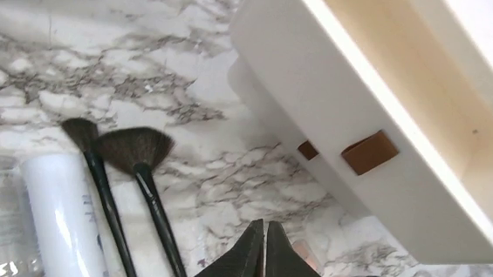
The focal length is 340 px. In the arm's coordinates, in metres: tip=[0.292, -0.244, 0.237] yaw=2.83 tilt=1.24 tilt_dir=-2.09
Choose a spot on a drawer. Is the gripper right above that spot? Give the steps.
Drawer: pixel (342, 64)
Spot straight below the gripper: (157, 265)
Gap right in the image ~ 0.052 m
Gap up in the image ~ 0.107 m
Image right, in the arm's axes = (cos(yaw), sin(yaw)) = (cos(2.83), sin(2.83)) = (-0.952, 0.307)
Image up, in the arm's axes = (-sin(yaw), cos(yaw)) = (-0.307, -0.952)
Move = gap right * image right + gap up * image up = 0.052 * (-0.952, 0.307) + 0.107 * (-0.307, -0.952) = (-0.082, -0.086) m
New position = tip + move = (0.292, -0.244) + (-0.082, -0.086) = (0.210, -0.330) m
Length of the move = sqrt((-0.082)**2 + (-0.086)**2) = 0.119 m
Lined up (within 0.02 m)? 0.119 >= 0.02, so no
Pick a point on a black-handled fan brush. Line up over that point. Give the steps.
Black-handled fan brush: pixel (134, 150)
Spot straight below the gripper: (157, 265)
Gap right in the image ~ -0.036 m
Gap up in the image ~ 0.110 m
Image right, in the arm's axes = (cos(yaw), sin(yaw)) = (cos(2.83), sin(2.83)) = (-0.952, 0.307)
Image up, in the arm's axes = (-sin(yaw), cos(yaw)) = (-0.307, -0.952)
Move = gap right * image right + gap up * image up = -0.036 * (-0.952, 0.307) + 0.110 * (-0.307, -0.952) = (0.001, -0.116) m
New position = tip + move = (0.292, -0.244) + (0.001, -0.116) = (0.293, -0.360) m
Length of the move = sqrt(0.001**2 + (-0.116)**2) = 0.116 m
Lined up already (within 0.02 m)? 0.116 >= 0.02, so no
